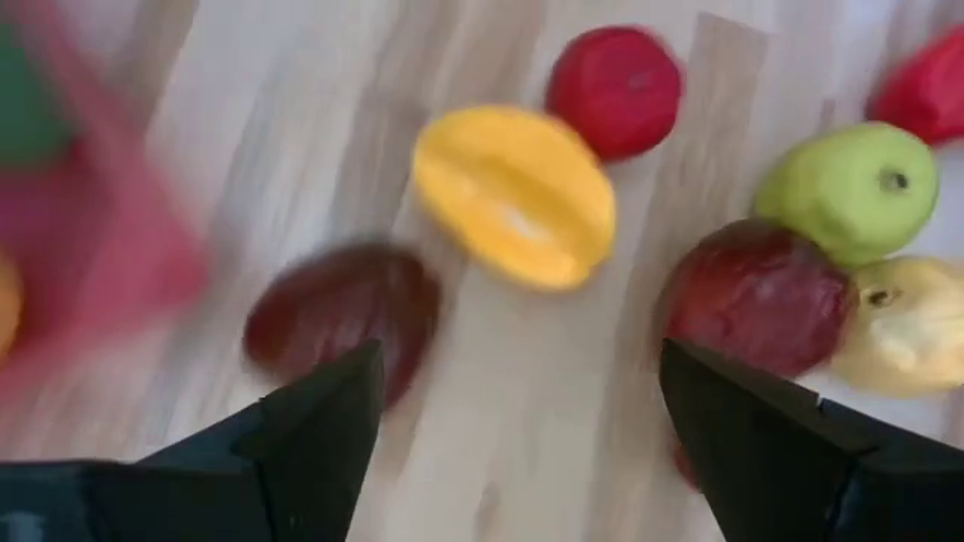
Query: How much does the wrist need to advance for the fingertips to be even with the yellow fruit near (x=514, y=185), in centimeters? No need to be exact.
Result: 12 centimeters
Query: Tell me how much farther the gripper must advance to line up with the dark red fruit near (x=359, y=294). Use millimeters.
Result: 81 millimeters
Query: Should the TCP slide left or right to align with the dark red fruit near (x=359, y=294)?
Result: Left
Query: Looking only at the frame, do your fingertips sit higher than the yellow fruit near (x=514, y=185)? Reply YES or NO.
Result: NO
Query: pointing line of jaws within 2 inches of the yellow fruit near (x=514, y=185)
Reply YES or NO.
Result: YES
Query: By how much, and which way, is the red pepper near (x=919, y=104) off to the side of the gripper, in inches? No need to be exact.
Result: 9 inches to the right
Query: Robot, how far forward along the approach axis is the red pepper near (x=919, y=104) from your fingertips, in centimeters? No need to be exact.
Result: 18 centimeters
